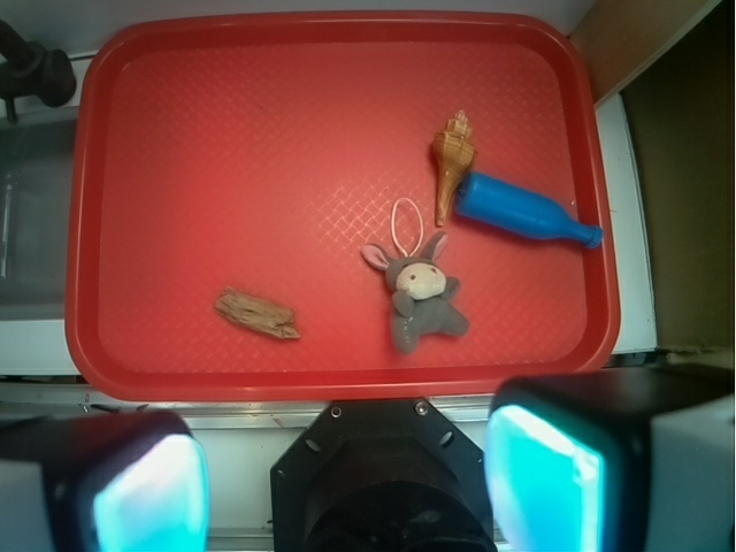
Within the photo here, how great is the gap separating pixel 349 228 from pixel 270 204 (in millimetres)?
66

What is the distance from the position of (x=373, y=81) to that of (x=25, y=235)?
0.33 meters

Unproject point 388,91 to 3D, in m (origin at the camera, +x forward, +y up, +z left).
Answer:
(0.309, 0.157, -0.032)

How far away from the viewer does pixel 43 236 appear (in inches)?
12.41

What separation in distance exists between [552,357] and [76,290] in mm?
378

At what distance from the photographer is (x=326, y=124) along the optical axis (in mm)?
307

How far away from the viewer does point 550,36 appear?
0.999 feet

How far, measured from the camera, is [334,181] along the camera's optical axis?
304mm

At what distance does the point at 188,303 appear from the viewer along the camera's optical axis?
29.7 centimetres

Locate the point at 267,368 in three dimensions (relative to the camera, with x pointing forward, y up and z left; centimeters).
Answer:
(29.3, -6.7, 6.4)

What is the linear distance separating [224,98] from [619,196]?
34.8 cm

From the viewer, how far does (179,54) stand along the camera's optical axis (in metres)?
0.31

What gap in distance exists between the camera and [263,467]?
29.2 cm

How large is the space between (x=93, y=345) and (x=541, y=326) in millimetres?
353

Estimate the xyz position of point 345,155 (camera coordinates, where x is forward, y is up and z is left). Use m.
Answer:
(0.305, 0.102, 0.003)

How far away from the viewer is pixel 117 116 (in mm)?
309

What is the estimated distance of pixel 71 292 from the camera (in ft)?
0.94

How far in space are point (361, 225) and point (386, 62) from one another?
5.55 inches
